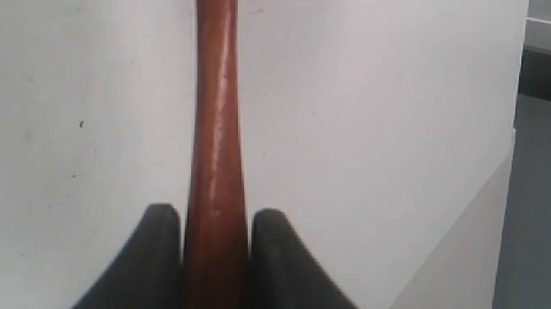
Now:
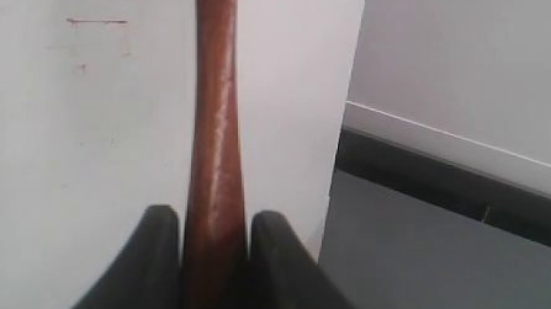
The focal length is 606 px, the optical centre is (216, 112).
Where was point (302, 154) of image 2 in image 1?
[471, 87]
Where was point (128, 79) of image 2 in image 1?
[261, 35]
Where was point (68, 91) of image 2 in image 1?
hidden
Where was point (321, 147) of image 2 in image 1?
[495, 77]
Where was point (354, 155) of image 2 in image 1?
[543, 78]
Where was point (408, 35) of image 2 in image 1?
out of view
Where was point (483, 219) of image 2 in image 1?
out of view
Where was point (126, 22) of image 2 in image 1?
out of view
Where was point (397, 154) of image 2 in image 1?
out of view
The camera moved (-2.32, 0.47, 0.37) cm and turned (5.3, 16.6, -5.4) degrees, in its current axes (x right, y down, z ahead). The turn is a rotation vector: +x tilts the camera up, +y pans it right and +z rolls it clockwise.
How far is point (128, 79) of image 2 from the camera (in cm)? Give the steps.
In image 1: (261, 35)
Lens distortion: small
Corrected for the turn = (261, 35) rotated by (-5.3, -16.6, 5.4) degrees = (88, 87)
Shift in x = 88 − 128 = -40 px
Pixels from centre = 88 − 216 = -128 px
Depth = (focal length × move right − pixels from centre × move ahead) ÷ shift = (606 × (-2.32) − (-128) × 0.37) ÷ (-40) = (-1405.92 − (-47.36)) ÷ (-40) = -1358.56 ÷ (-40) = 34.0 cm
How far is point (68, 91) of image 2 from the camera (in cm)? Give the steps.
In image 1: hidden, so can't triangulate
Depth ≈ 30.0 cm
